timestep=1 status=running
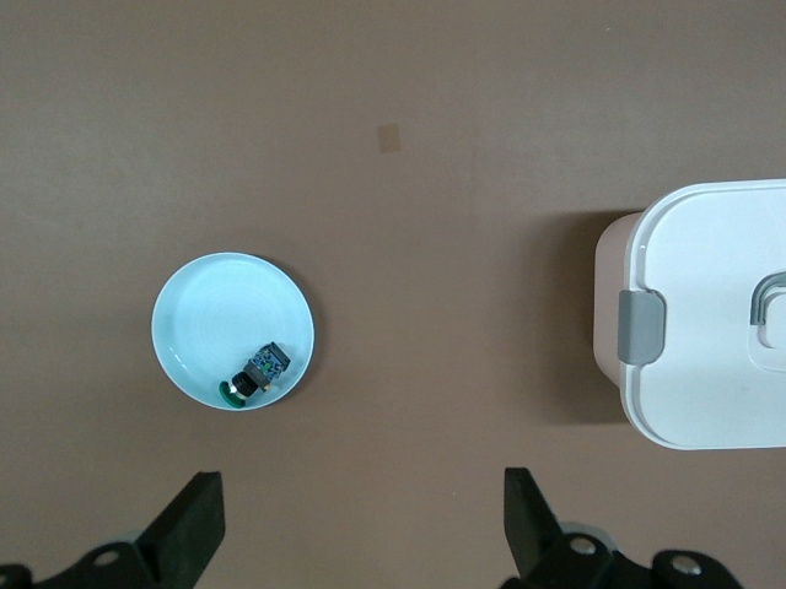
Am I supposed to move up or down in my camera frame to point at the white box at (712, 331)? up
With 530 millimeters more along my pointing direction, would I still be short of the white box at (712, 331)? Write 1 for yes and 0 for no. 0
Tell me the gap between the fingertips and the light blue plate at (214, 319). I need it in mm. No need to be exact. 442 millimeters
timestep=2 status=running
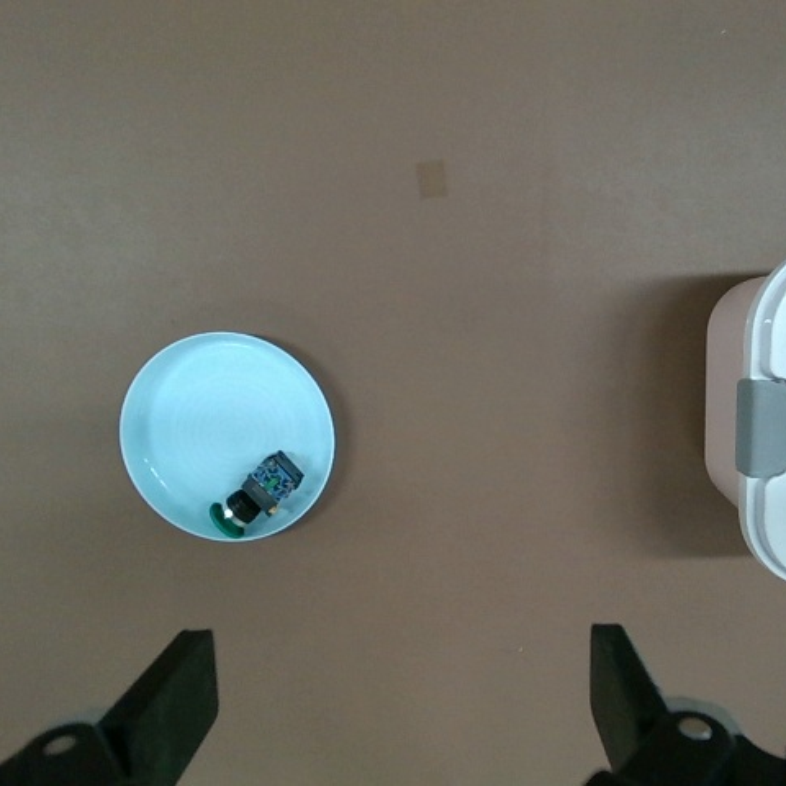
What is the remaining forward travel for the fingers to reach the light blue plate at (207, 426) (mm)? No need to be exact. 396 millimeters
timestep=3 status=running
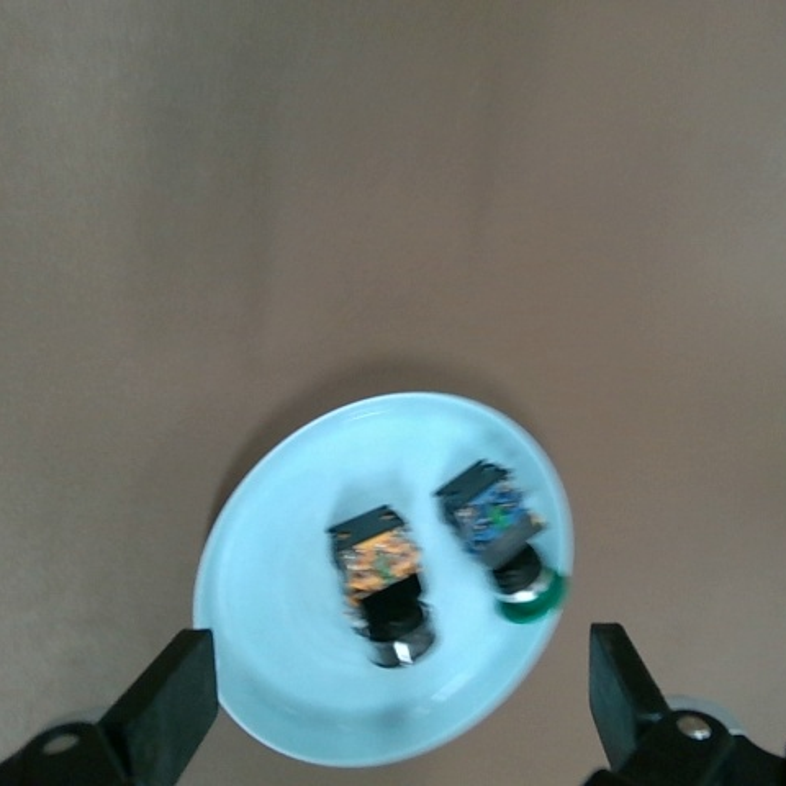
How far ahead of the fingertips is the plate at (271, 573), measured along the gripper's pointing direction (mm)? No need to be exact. 121 millimeters
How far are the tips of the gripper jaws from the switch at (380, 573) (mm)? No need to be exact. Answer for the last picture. 116 millimeters
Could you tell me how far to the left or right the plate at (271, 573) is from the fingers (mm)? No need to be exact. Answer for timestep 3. left by 70 millimeters
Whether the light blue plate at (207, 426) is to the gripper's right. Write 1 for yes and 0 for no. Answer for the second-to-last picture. 0
